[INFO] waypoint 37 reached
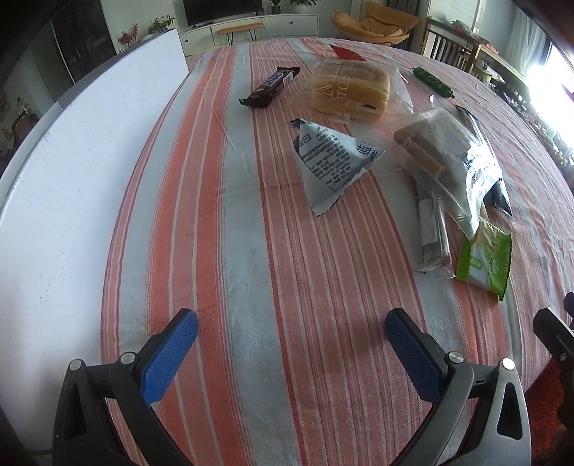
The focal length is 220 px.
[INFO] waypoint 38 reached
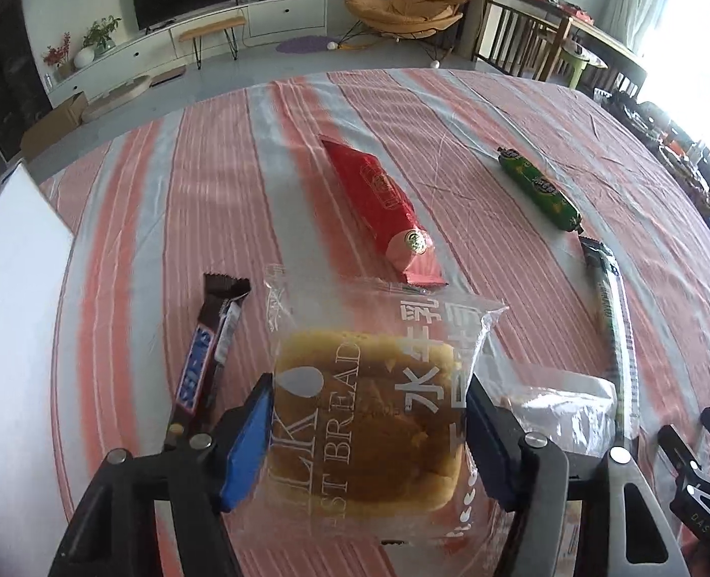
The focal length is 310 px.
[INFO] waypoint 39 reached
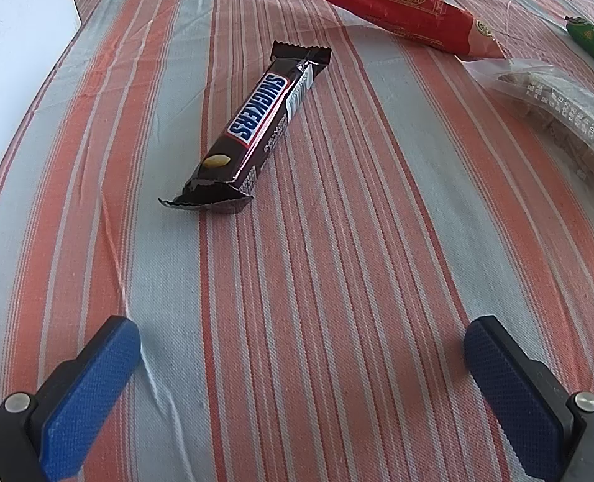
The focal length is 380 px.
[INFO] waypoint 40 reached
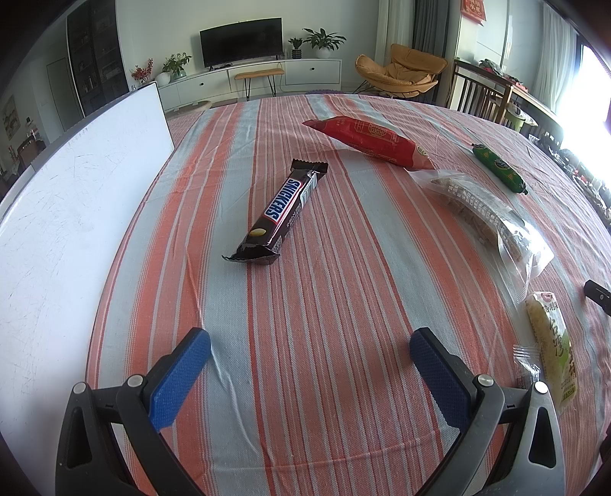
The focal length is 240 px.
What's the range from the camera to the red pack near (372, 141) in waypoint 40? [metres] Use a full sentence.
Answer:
In camera coordinates, the red pack near (372, 141) in waypoint 40 has a depth of 0.179 meters.
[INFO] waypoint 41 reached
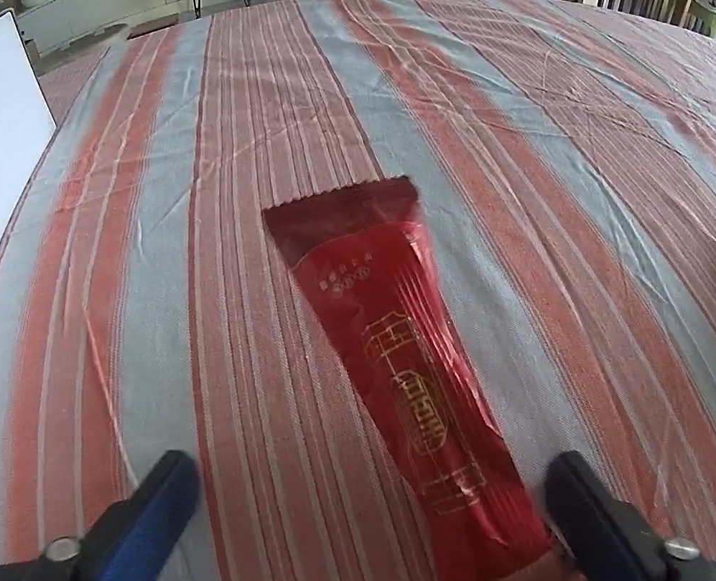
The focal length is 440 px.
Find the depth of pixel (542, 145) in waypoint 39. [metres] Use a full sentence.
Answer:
Relative to the camera, pixel (542, 145) in waypoint 39 sits at a depth of 0.147 meters.
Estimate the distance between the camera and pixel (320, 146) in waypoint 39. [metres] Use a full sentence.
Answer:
The distance between the lens and pixel (320, 146) in waypoint 39 is 0.145 meters.
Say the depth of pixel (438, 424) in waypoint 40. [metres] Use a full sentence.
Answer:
The range from the camera to pixel (438, 424) in waypoint 40 is 0.076 meters.
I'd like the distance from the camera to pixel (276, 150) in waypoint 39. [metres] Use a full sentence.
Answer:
The camera is separated from pixel (276, 150) in waypoint 39 by 0.144 meters.
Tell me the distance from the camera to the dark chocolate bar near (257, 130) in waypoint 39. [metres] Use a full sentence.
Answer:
Seen from the camera, the dark chocolate bar near (257, 130) in waypoint 39 lies at a depth of 0.126 meters.
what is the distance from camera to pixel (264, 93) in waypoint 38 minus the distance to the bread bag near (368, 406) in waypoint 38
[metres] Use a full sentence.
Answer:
Subtracting the depth of the bread bag near (368, 406) in waypoint 38 from that of pixel (264, 93) in waypoint 38 gives 0.192 meters.
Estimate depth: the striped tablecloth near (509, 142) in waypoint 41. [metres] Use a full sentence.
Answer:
Looking through the camera, the striped tablecloth near (509, 142) in waypoint 41 is about 0.191 meters away.
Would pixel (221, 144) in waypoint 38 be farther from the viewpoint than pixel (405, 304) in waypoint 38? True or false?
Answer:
True
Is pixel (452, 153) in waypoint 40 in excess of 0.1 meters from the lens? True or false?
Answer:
True
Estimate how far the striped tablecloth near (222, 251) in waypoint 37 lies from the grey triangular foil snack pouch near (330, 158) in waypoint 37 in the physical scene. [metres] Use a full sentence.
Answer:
Measured in 3D, the distance from the grey triangular foil snack pouch near (330, 158) in waypoint 37 to the striped tablecloth near (222, 251) in waypoint 37 is 0.078 meters.
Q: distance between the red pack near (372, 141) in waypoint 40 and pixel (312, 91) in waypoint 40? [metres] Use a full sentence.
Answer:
The vector from the red pack near (372, 141) in waypoint 40 to pixel (312, 91) in waypoint 40 has a length of 2.282 meters.
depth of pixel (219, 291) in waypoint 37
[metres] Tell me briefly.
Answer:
The depth of pixel (219, 291) in waypoint 37 is 0.111 meters.
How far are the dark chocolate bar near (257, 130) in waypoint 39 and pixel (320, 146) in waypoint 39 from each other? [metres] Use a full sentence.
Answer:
The distance from the dark chocolate bar near (257, 130) in waypoint 39 to pixel (320, 146) in waypoint 39 is 0.030 meters.
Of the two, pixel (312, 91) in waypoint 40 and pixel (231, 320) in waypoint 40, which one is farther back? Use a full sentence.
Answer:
For pixel (312, 91) in waypoint 40 versus pixel (231, 320) in waypoint 40, the deeper object is pixel (312, 91) in waypoint 40.
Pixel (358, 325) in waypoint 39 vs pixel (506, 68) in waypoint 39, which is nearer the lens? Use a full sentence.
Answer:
Comparing pixel (358, 325) in waypoint 39 with pixel (506, 68) in waypoint 39, the nearer to the camera is pixel (358, 325) in waypoint 39.
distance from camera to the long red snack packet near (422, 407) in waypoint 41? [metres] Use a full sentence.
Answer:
The z-distance from the camera to the long red snack packet near (422, 407) in waypoint 41 is 0.086 meters.
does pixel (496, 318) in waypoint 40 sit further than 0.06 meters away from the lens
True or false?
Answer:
True
